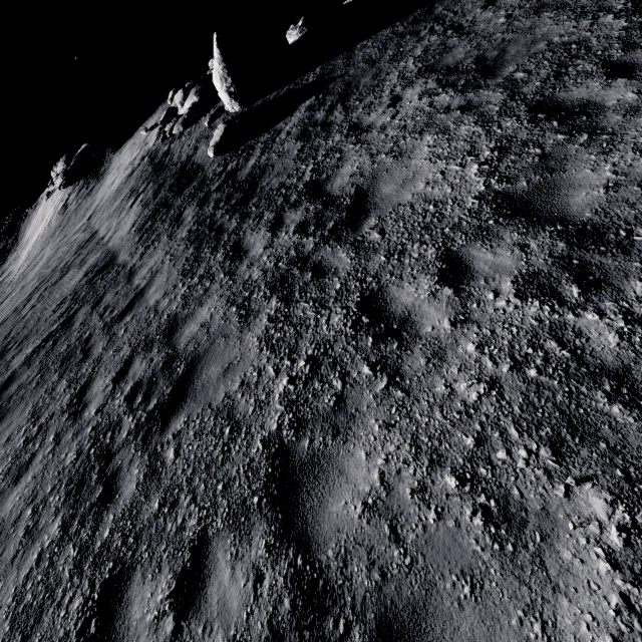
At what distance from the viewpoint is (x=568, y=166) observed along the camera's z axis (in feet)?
12.9

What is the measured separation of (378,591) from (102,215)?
1768cm

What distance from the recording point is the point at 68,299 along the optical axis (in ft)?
33.5

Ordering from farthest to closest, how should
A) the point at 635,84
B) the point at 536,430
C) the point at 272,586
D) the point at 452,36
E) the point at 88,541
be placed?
the point at 452,36 → the point at 635,84 → the point at 88,541 → the point at 272,586 → the point at 536,430

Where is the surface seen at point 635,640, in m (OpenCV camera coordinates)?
(1.61, 1.63, 1.64)

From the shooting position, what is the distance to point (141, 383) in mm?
5383

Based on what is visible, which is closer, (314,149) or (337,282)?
(337,282)

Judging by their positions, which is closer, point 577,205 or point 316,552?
point 316,552

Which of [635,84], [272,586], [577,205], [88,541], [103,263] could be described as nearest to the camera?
[272,586]

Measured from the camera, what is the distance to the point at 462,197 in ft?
14.7

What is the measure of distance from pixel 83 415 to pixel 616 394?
23.5ft

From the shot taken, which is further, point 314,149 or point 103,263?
point 103,263

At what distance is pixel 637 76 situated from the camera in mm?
4340

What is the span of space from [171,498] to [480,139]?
654 centimetres

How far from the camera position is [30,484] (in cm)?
507

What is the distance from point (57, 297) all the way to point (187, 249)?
6158mm

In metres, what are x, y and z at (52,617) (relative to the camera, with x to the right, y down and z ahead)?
(-2.82, 3.11, 3.37)

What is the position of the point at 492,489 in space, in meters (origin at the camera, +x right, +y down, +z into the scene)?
(1.23, 1.21, 2.31)

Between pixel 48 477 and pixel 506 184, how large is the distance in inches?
310

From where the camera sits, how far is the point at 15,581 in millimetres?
3928

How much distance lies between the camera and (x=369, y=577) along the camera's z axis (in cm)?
233

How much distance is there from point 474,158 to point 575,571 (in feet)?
16.2

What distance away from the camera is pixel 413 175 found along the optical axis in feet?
17.6
